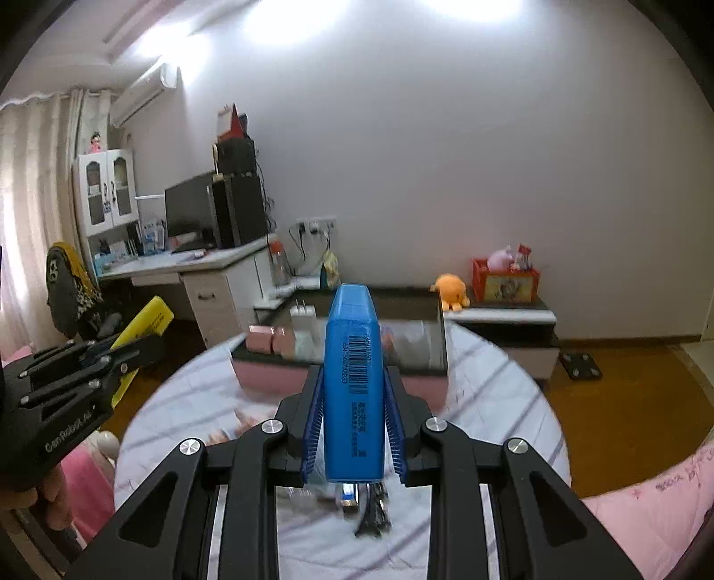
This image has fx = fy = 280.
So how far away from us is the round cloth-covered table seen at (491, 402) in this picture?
11.1 inches
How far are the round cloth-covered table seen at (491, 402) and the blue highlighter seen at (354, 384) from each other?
10.0 inches
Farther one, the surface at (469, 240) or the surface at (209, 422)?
the surface at (469, 240)
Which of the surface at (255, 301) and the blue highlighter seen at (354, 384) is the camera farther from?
the surface at (255, 301)
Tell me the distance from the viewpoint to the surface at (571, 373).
44.3 inches
